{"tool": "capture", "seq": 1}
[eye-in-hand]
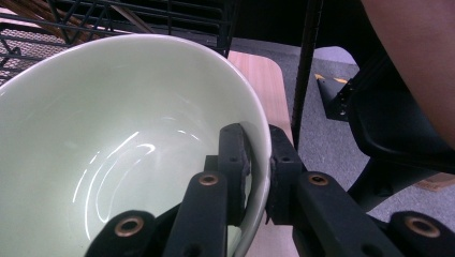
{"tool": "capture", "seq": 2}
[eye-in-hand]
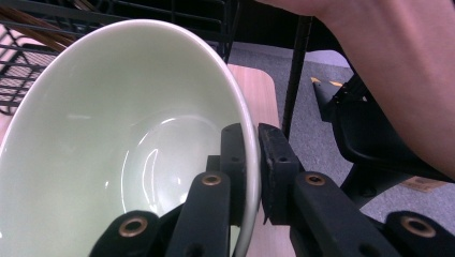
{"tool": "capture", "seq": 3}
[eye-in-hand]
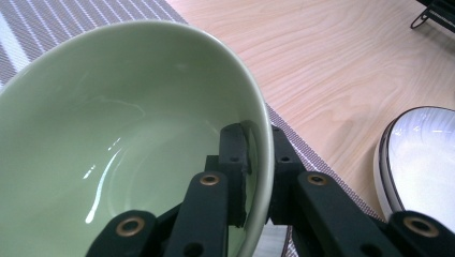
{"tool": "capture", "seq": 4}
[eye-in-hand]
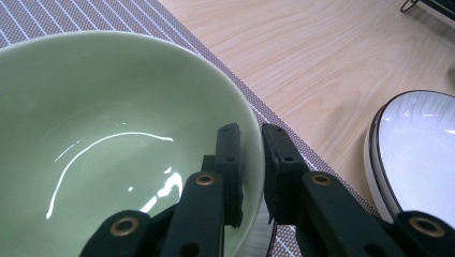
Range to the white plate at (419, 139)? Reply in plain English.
The depth is 210mm.

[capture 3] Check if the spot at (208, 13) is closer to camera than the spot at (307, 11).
yes

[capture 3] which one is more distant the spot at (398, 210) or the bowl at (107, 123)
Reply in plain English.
The spot at (398, 210) is more distant.

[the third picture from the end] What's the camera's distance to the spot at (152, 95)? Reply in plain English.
That's 173mm.

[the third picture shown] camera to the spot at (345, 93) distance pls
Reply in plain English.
The depth is 259mm.

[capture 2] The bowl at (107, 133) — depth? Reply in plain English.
It's 170mm away.

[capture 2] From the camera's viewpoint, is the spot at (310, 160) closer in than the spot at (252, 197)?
no

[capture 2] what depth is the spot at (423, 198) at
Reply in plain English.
It's about 1037mm away.

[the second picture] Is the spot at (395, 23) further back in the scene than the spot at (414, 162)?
no

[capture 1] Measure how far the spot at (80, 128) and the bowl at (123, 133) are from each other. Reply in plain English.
Estimated: 28mm.

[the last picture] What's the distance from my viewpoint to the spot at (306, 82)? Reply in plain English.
Approximately 241mm.

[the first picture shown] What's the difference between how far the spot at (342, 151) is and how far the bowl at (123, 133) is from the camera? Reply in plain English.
Something like 921mm.

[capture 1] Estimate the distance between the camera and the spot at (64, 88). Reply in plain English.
Roughly 140mm from the viewpoint.

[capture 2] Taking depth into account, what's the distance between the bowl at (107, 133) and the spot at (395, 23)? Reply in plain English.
205mm or so.

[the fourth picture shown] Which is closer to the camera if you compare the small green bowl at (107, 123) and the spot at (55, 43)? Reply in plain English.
The spot at (55, 43) is the nearer one.

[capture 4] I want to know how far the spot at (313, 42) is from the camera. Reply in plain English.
Estimated at 282mm.

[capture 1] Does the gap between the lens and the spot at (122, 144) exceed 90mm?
yes

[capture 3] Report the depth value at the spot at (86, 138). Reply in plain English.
Roughly 122mm from the viewpoint.

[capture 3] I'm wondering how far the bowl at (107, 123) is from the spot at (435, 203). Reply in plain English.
Looks like 253mm.

